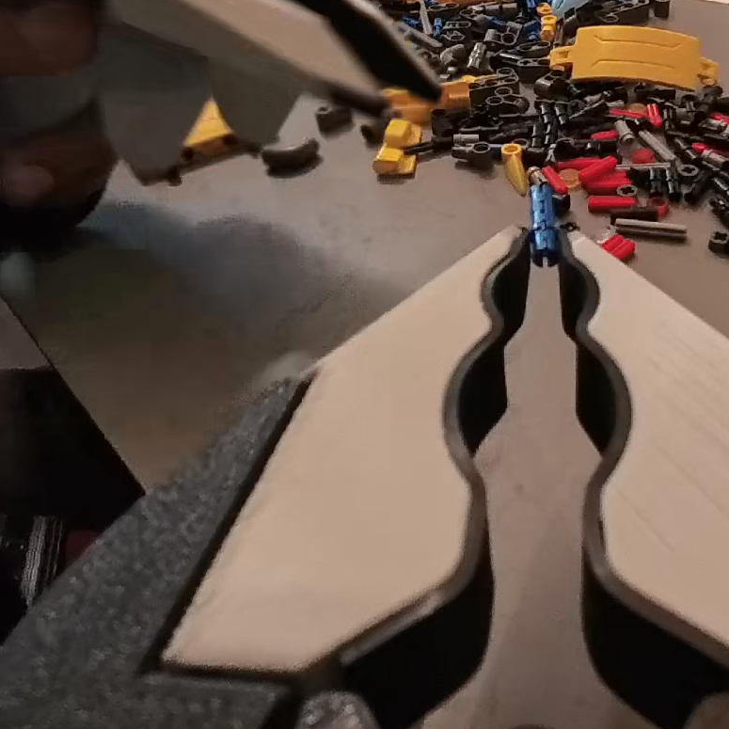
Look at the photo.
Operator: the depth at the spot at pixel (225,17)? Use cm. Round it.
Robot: around 18cm
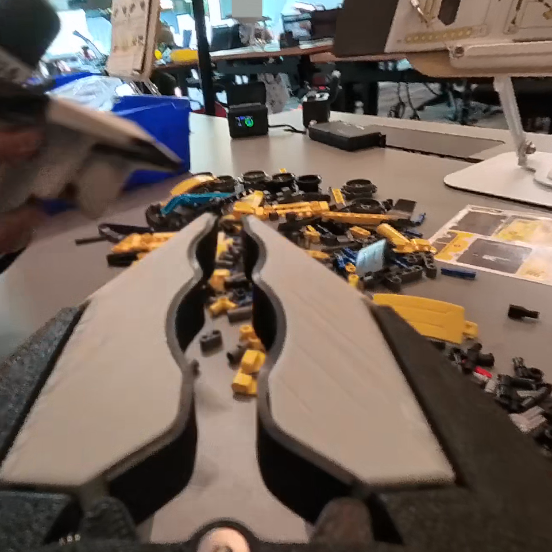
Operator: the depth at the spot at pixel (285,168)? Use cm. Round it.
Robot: around 66cm
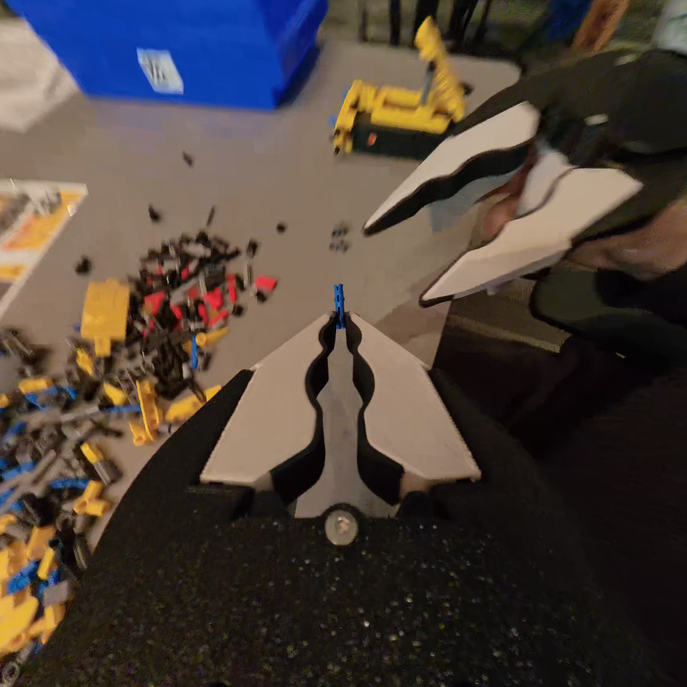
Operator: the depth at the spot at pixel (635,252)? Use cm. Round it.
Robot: around 17cm
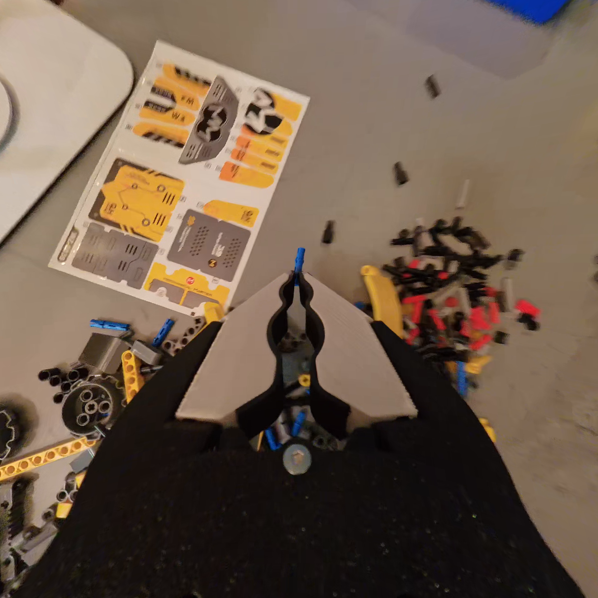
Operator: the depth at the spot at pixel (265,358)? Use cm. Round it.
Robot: around 8cm
